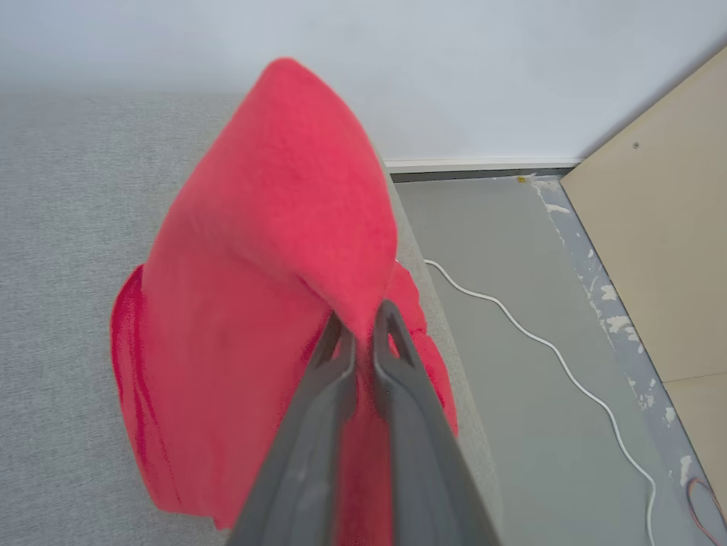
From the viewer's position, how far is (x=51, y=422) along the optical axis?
0.22m

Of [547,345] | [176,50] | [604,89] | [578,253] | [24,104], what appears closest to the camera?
[24,104]

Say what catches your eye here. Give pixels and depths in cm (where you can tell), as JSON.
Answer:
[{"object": "white cable", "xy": [545, 343]}, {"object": "beige panel", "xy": [725, 227], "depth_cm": 68.7}]

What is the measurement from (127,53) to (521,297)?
0.84m

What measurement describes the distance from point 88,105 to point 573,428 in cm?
95.4

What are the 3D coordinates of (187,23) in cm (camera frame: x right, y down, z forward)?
(-19.7, -27.9, 43.8)

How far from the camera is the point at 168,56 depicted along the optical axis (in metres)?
0.46

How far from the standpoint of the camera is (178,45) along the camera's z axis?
1.500 feet

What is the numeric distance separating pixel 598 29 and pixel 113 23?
674mm

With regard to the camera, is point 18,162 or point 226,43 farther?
point 226,43

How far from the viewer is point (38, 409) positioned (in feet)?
0.72

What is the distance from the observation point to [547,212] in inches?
41.06

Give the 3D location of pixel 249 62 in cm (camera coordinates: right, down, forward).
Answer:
(-14.5, -26.8, 50.0)

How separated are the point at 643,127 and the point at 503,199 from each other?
341 mm

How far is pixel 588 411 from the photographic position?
80.0cm

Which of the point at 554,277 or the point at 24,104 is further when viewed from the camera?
the point at 554,277

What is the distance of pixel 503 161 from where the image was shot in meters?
0.87

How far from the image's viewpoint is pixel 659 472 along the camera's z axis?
0.75 meters
